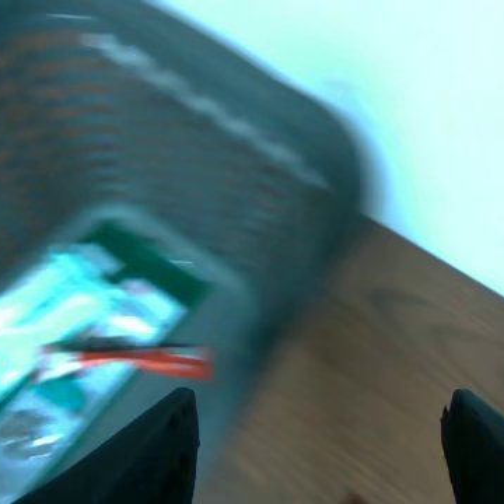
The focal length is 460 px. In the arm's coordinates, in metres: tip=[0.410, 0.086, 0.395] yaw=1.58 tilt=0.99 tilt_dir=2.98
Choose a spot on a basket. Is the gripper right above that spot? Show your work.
Basket: at (217, 182)
Spot straight below the gripper: (209, 483)
Offset right in the image ≈ -0.031 m
Offset up in the image ≈ 0.233 m
Image right, in the arm's axes = (cos(yaw), sin(yaw)) = (cos(1.58), sin(1.58)) = (-0.009, 1.000)
Image up, in the arm's axes = (-sin(yaw), cos(yaw)) = (-1.000, -0.009)
Move = offset right * image right + offset up * image up = -0.031 * (-0.009, 1.000) + 0.233 * (-1.000, -0.009) = (-0.233, -0.033) m
Target = tip + move = (0.410, 0.086) + (-0.233, -0.033) = (0.177, 0.053) m
Distance to move = sqrt((-0.233)^2 + (-0.033)^2) = 0.235 m
Lined up (within 0.02 m)? 0.235 >= 0.02, so no
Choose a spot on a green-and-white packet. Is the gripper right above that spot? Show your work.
Green-and-white packet: at (14, 325)
Spot straight below the gripper: (209, 483)
Offset right in the image ≈ -0.198 m
Offset up in the image ≈ 0.126 m
Image right, in the arm's axes = (cos(yaw), sin(yaw)) = (cos(1.58), sin(1.58)) = (-0.009, 1.000)
Image up, in the arm's axes = (-sin(yaw), cos(yaw)) = (-1.000, -0.009)
Move = offset right * image right + offset up * image up = -0.198 * (-0.009, 1.000) + 0.126 * (-1.000, -0.009) = (-0.124, -0.199) m
Target = tip + move = (0.410, 0.086) + (-0.124, -0.199) = (0.286, -0.113) m
Distance to move = sqrt((-0.124)^2 + (-0.199)^2) = 0.234 m
Lined up (within 0.02 m)? 0.234 >= 0.02, so no
